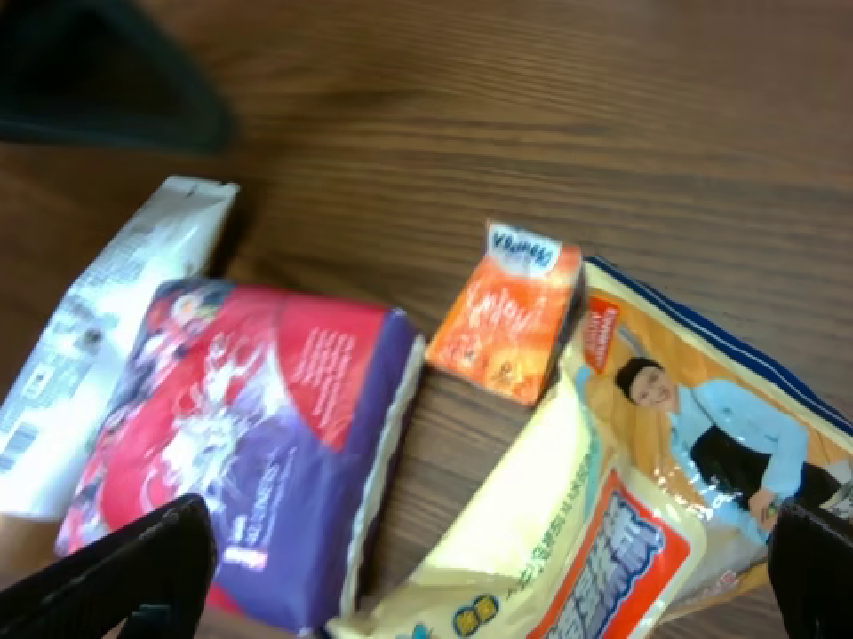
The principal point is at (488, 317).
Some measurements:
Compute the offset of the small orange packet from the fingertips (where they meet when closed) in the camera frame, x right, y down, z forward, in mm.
[4, -26, 159]
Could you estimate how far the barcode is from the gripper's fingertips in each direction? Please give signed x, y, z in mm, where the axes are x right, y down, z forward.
[-218, 22, 172]
